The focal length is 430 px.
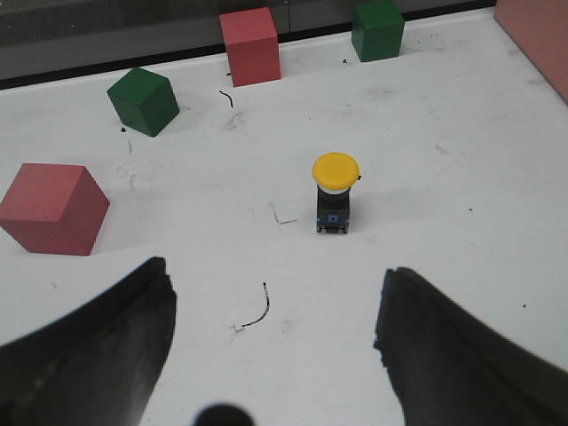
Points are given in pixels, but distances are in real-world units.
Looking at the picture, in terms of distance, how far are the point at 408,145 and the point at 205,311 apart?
0.26 metres

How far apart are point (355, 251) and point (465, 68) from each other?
28.4 centimetres

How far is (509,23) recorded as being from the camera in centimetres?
54.2

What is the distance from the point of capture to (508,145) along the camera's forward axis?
449 millimetres

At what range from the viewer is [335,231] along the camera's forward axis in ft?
1.30

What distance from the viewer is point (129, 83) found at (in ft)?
1.53

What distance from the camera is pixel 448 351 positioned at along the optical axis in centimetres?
8.3

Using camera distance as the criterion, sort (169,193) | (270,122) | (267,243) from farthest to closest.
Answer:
(270,122) > (169,193) > (267,243)

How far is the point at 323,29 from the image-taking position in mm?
576

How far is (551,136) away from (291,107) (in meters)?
0.28

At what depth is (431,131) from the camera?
467 mm

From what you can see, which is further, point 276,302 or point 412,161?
point 412,161

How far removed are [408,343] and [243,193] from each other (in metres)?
0.34

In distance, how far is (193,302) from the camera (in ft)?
1.21

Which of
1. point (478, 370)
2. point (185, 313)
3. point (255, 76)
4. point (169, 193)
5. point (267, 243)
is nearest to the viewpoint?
point (478, 370)

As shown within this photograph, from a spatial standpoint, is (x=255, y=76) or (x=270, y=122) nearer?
(x=270, y=122)

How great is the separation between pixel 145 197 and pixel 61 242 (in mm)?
87

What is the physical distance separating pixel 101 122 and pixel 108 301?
466mm

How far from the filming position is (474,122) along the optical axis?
472 millimetres

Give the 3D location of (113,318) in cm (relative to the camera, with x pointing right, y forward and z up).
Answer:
(-3.2, 8.1, -2.3)

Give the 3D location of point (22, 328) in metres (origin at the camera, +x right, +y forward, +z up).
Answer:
(-0.217, 0.364, -0.112)

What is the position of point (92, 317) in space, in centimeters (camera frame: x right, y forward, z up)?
(-3.5, 8.0, -2.3)

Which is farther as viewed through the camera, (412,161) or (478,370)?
(412,161)
